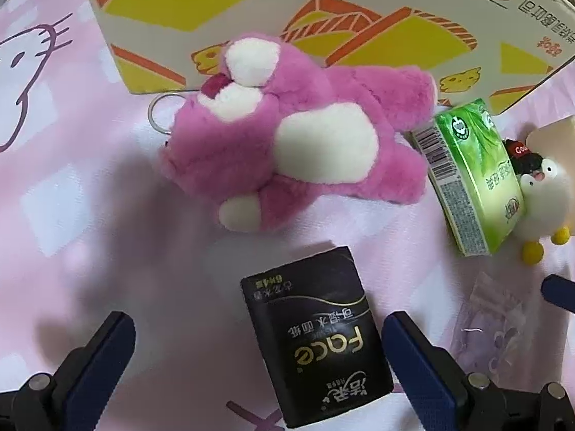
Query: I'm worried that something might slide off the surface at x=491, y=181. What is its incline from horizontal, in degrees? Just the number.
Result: 9
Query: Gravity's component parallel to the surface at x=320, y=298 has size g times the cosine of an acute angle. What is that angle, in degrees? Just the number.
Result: 80
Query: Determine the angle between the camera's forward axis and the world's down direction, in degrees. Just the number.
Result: 18
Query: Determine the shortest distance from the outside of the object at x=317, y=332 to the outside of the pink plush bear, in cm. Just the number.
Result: 1.5
